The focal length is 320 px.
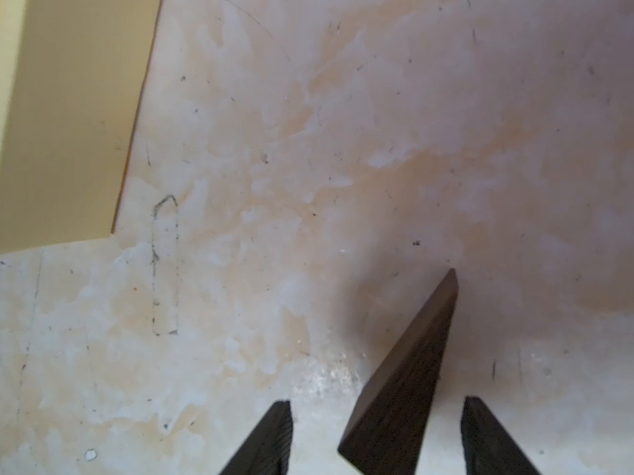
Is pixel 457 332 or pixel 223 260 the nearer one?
pixel 457 332

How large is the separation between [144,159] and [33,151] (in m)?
0.032

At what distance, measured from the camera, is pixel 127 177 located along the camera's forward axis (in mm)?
153

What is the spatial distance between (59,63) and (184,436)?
142 millimetres

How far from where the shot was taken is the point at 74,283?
0.170 meters

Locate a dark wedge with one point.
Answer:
(405,390)

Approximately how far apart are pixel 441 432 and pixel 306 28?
0.146 metres

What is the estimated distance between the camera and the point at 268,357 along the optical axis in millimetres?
137

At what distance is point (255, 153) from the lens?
12.9 cm

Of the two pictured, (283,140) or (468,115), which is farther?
(283,140)

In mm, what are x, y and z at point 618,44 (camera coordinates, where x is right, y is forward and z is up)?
(89, 82, 54)

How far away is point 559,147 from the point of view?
9.0 centimetres

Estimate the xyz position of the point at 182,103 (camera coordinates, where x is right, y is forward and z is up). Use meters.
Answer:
(-0.051, 0.139, 0.050)

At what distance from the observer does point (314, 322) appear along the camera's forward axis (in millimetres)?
127

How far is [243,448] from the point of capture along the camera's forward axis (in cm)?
7.8

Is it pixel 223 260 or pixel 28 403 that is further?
pixel 28 403

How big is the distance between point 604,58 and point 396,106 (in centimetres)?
6.4

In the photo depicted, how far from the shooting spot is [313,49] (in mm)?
117
